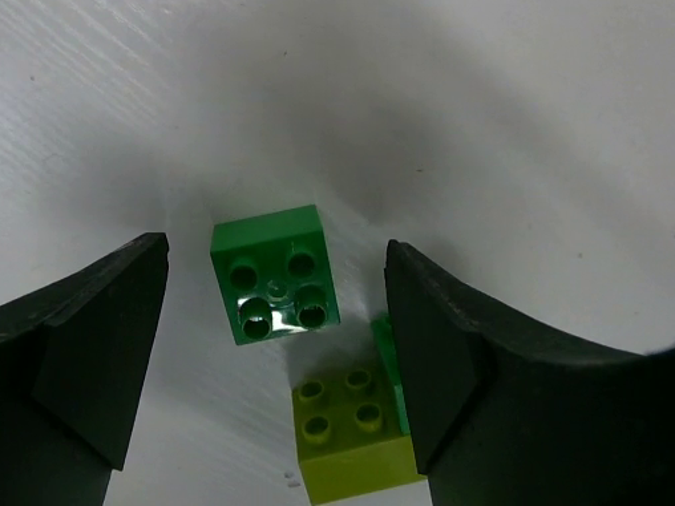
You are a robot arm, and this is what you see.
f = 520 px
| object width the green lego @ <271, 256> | 0.031 m |
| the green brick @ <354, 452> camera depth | 0.151 m |
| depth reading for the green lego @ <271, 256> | 0.142 m |
